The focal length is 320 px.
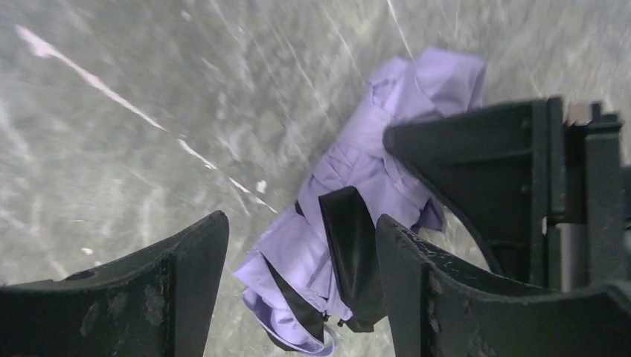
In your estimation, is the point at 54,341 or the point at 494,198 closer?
the point at 54,341

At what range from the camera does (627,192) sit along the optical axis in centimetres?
12.1

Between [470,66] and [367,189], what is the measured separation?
3.51 inches

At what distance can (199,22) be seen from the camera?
207 millimetres

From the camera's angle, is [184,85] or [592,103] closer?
[592,103]

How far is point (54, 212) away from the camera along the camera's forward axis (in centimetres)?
21.6

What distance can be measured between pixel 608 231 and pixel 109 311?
154 mm

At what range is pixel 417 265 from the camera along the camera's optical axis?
9.1cm

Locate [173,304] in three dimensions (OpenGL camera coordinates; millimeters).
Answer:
(-40, -35, -90)

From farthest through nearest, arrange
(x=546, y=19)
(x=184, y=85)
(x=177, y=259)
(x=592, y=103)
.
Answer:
(x=546, y=19) > (x=184, y=85) > (x=592, y=103) > (x=177, y=259)

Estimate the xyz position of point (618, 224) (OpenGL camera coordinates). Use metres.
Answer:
(0.108, -0.016, -0.113)

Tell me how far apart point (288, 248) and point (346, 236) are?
37 mm

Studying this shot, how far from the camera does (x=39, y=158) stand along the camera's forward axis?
0.21m

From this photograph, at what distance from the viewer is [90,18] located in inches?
7.84

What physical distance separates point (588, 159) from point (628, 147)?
0.693 feet

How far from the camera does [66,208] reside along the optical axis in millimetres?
216

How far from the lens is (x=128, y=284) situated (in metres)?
0.07
